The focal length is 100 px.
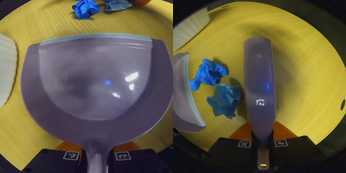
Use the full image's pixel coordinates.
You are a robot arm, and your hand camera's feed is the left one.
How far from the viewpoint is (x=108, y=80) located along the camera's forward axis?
13.4cm

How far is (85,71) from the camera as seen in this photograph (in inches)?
5.36

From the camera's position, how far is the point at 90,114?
0.135 metres

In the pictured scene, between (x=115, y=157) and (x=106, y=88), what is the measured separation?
98 mm

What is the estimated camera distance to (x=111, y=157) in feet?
0.225

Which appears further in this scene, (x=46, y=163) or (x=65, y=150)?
(x=65, y=150)

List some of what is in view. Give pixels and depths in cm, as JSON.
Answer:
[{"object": "lilac dustpan", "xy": [97, 80], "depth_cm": 13.6}]

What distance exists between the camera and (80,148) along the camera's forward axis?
0.273 feet

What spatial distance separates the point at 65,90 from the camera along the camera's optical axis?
139mm

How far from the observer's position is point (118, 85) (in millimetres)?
133

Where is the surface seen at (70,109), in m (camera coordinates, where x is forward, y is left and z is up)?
(0.137, 0.023, -0.036)

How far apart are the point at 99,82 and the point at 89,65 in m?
0.032

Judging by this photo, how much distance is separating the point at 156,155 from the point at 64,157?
8.0 centimetres

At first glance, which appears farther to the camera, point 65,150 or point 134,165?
point 65,150

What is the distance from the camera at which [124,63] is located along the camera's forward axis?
0.424 ft

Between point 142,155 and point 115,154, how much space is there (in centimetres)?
2.5

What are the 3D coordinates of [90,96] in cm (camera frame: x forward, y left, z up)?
(13.6, -0.5, -1.6)
